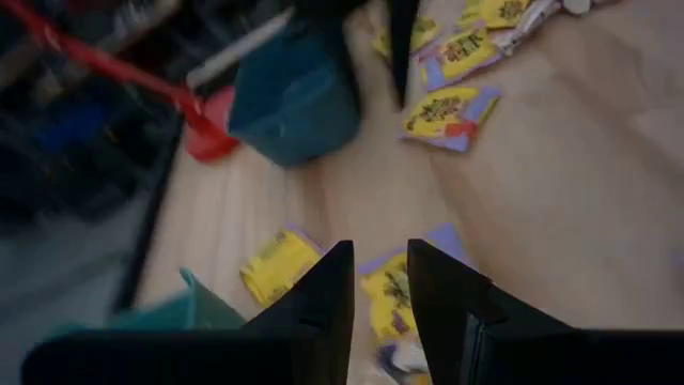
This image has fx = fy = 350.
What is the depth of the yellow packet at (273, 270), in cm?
31.9
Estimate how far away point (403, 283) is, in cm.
24.9
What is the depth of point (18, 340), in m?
2.184
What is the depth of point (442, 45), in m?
0.397
